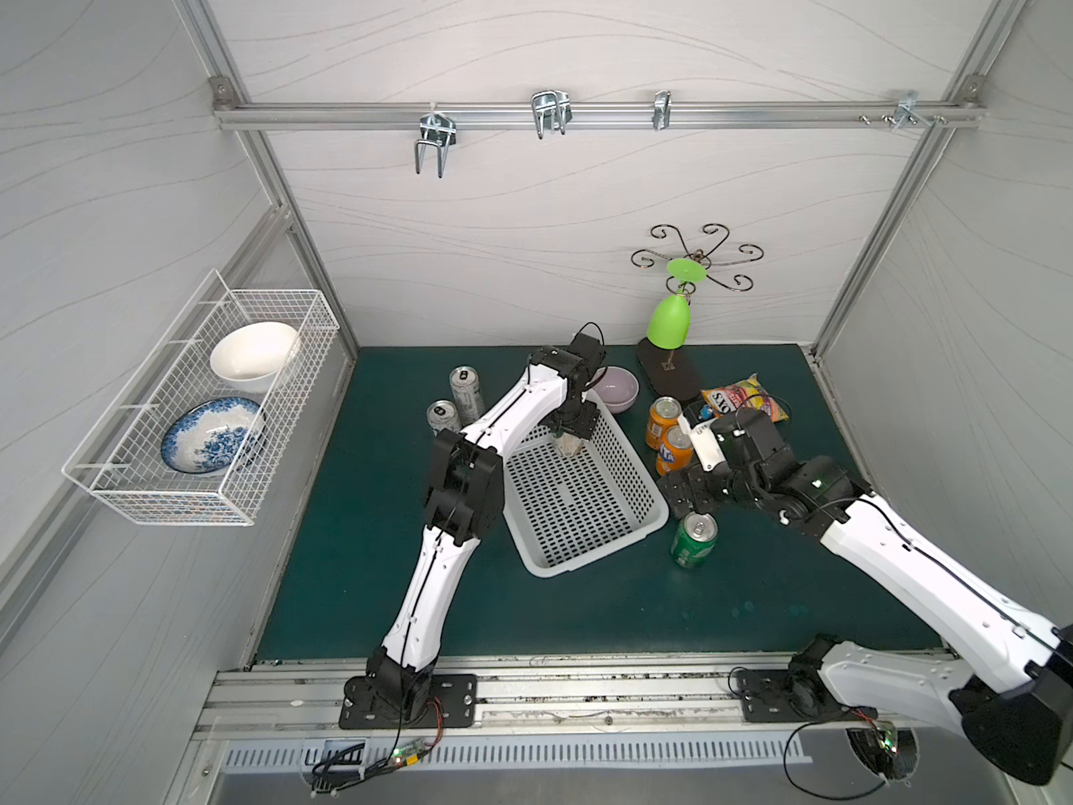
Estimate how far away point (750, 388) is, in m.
1.133
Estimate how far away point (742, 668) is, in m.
0.778
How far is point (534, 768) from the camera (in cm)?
70.1
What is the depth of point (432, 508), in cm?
62.7
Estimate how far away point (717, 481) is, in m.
0.653
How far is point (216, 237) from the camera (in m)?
0.788
